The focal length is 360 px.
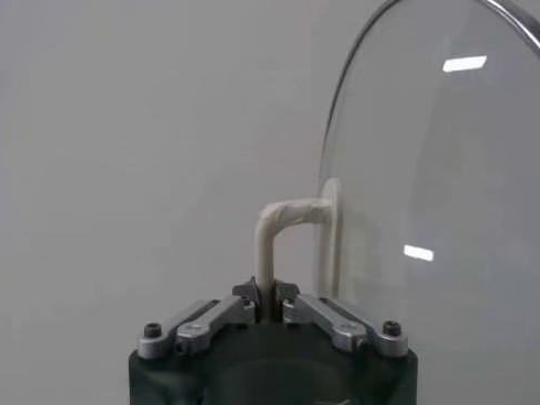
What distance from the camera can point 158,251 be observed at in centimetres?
58.6

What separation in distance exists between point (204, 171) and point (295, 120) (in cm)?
16.3

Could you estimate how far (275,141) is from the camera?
55.3 centimetres

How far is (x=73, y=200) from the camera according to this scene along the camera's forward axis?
64.0 centimetres

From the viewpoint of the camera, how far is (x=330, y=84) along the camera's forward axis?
1.763ft

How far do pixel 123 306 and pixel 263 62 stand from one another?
18.19 inches

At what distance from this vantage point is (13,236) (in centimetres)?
68.1

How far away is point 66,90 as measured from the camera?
666 millimetres

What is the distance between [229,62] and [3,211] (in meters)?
0.549

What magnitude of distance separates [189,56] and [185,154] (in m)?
0.162

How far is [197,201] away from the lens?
0.575 m

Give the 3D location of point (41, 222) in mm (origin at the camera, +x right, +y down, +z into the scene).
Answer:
(-441, 39, 662)

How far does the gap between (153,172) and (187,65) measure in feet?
0.608

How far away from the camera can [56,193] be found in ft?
2.148

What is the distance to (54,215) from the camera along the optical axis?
0.648m

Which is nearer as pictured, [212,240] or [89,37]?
[212,240]

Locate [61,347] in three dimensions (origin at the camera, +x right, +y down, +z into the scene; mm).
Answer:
(-382, 264, 628)

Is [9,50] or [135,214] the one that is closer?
[135,214]

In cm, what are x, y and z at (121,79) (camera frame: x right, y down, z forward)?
(-26.7, -22.0, 62.9)

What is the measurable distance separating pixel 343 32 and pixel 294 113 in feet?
0.444
